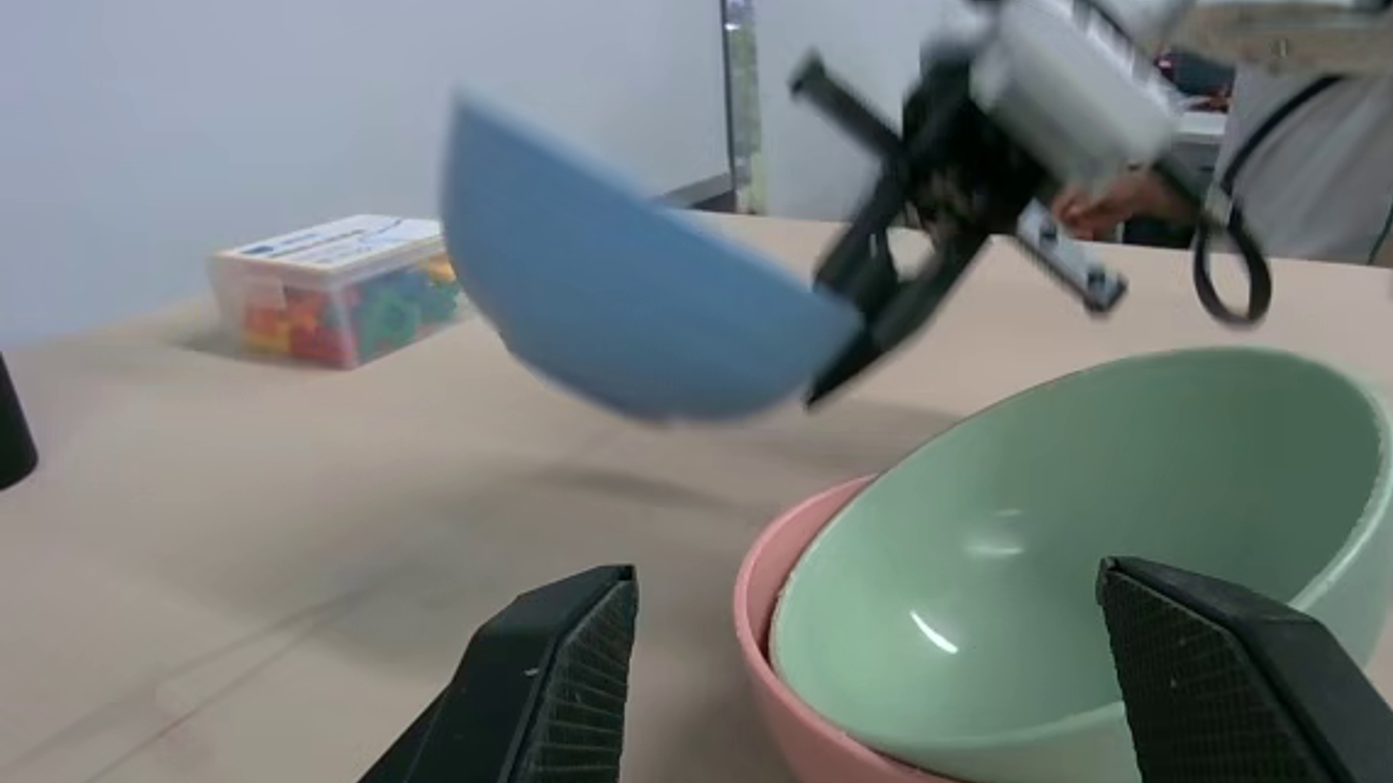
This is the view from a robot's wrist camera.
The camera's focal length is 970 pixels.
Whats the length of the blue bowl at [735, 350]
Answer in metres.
Roughly 0.109 metres at its longest.

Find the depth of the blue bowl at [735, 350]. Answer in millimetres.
261 millimetres.

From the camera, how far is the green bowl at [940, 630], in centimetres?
Looks like 27.3 centimetres.

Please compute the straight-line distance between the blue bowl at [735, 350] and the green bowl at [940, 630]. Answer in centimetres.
Best guess: 9.7 centimetres.

